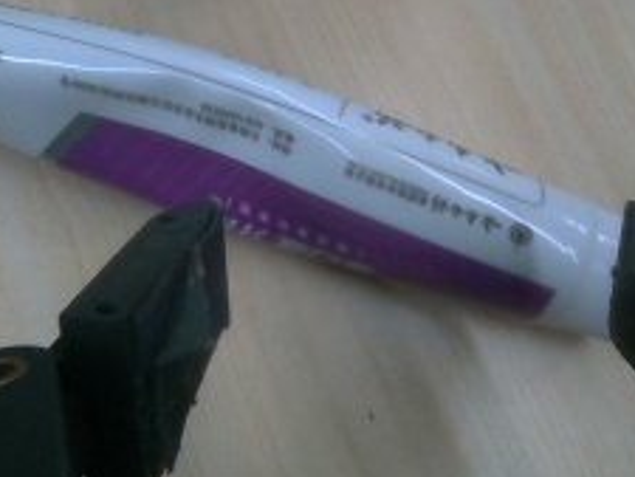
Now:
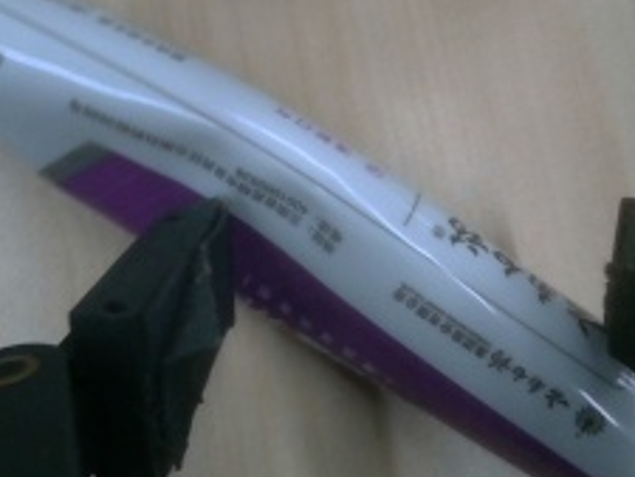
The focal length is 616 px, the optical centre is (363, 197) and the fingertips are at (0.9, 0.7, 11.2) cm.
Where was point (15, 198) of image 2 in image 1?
[19, 195]
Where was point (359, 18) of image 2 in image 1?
[278, 7]
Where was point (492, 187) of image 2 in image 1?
[412, 110]
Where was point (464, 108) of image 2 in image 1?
[376, 60]
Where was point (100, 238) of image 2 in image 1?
[94, 211]
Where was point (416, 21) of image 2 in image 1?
[323, 0]
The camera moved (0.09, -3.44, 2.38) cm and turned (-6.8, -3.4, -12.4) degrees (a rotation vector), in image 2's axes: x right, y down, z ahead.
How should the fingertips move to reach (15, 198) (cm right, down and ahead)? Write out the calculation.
In image 1: (19, 195)
Lens distortion: small
Without the rotation = (19, 195) rotated by (6.8, 3.4, 12.4) degrees = (77, 54)
Parallax in y = 54 - 198 = -144 px
Pixels from centre = 54 - 197 = -143 px
Depth = (focal length * move down - pixels from centre * move ahead) / parallax = (616 * (-3.44) - (-143) * 2.38) / (-144) = (-2119.04 - (-340.34)) / (-144) = -1778.7 / (-144) = 12.4 cm
Right of the camera = (x - centre x) * depth / focal length = (15 - 363) * 12.4 / 616 = -7.0 cm
Down from the camera = (y - centre y) * depth / focal length = (198 - 197) * 12.4 / 616 = 0.0 cm
Offset = (right, down, depth) - fingertips = (-7.0, 0.0, 12.4) - (0.9, 0.7, 11.2) = (-7.9, -0.7, 1.2) cm
Between the fingers? no
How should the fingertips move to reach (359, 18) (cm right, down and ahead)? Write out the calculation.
In image 1: (278, 7)
Lens distortion: small
Without the rotation = (278, 7) rotated by (6.8, 3.4, 12.4) degrees = (364, -86)
Parallax in y = -86 - 18 = -104 px
Pixels from centre = -86 - 197 = -283 px
Depth = (focal length * move down - pixels from centre * move ahead) / parallax = (616 * (-3.44) - (-283) * 2.38) / (-104) = (-2119.04 - (-673.54)) / (-104) = -1445.5 / (-104) = 13.9 cm
Right of the camera = (x - centre x) * depth / focal length = (359 - 363) * 13.9 / 616 = -0.1 cm
Down from the camera = (y - centre y) * depth / focal length = (18 - 197) * 13.9 / 616 = -4.0 cm
Offset = (right, down, depth) - fingertips = (-0.1, -4.0, 13.9) - (0.9, 0.7, 11.2) = (-1.0, -4.7, 2.7) cm
Between the fingers? no
